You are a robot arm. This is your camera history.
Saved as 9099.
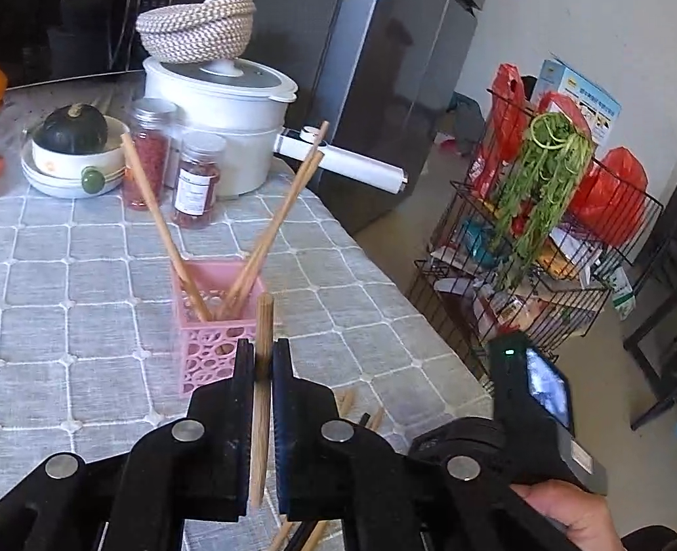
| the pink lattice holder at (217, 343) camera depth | 297 millimetres |
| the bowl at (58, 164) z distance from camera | 420 millimetres |
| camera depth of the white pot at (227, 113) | 492 millimetres |
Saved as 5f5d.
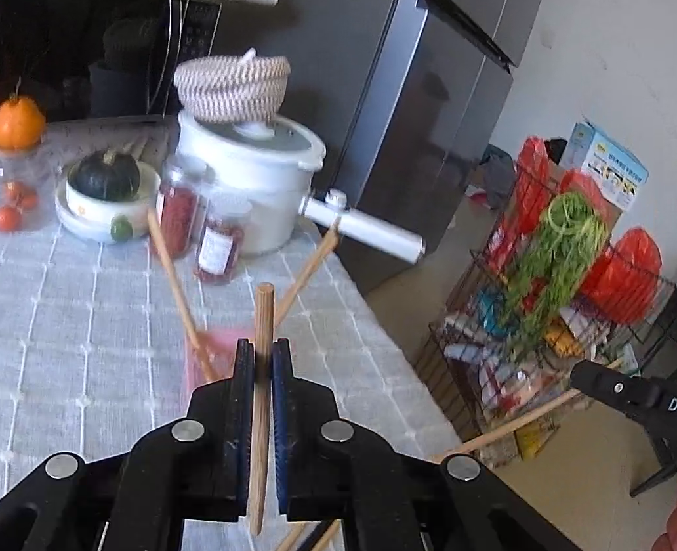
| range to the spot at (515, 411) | 620 millimetres |
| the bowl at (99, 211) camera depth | 482 millimetres |
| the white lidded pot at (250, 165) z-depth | 531 millimetres |
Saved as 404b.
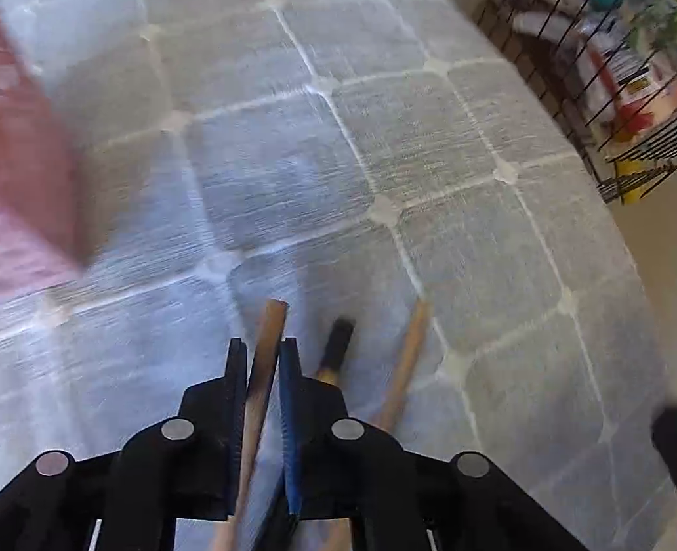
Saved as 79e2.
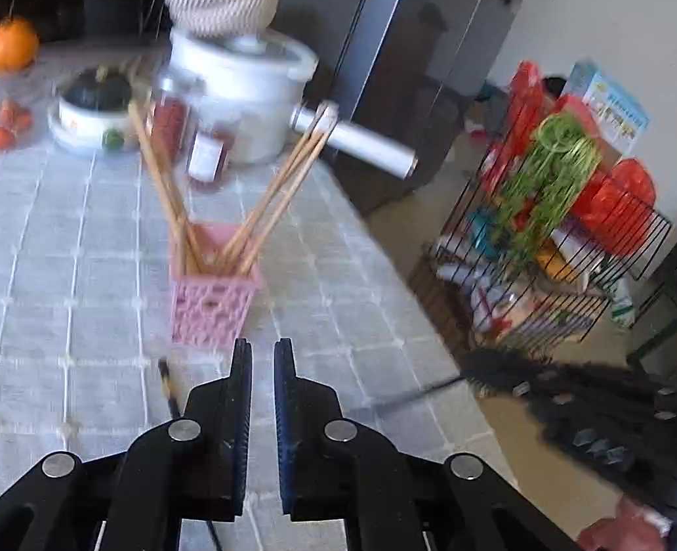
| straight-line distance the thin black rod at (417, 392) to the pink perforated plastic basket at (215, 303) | 249 millimetres |
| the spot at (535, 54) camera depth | 2327 millimetres |
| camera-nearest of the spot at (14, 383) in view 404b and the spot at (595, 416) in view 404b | the spot at (14, 383) in view 404b |
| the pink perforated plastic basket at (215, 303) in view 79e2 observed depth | 343 millimetres |
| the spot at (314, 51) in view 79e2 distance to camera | 743 millimetres |
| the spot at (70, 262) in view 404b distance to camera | 131 millimetres |
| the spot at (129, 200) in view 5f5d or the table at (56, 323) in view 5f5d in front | the table at (56, 323) in view 5f5d |
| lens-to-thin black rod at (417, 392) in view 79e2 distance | 443 millimetres |
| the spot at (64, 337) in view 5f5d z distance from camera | 380 millimetres |
